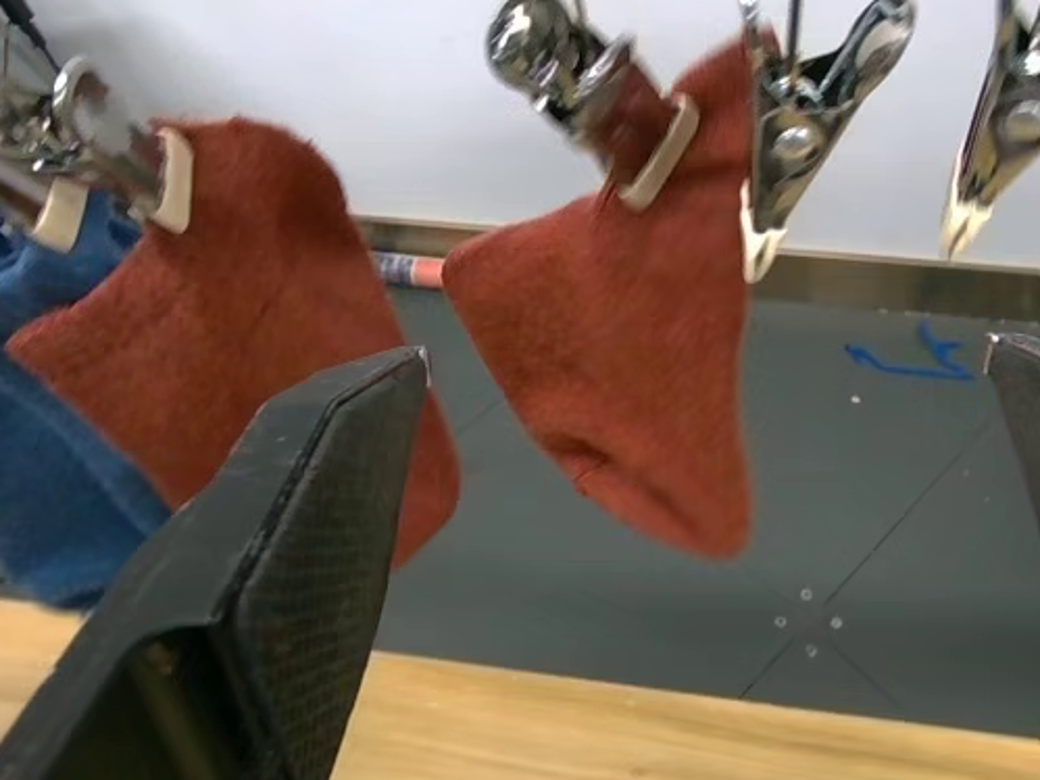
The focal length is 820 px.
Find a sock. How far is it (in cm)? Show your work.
Pixel: (224, 313)
Endpoints: (101, 431), (338, 184)
Apparent size = sqrt((338 - 101)^2 + (431 - 184)^2) = 342 px
True size ≈ 8.3 cm
Depth = focal length * true size / apparent size = 820 * 8.3 / 342 = 19.9 cm
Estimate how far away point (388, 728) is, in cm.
26.6
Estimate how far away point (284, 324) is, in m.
0.21
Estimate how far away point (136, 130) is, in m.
0.18
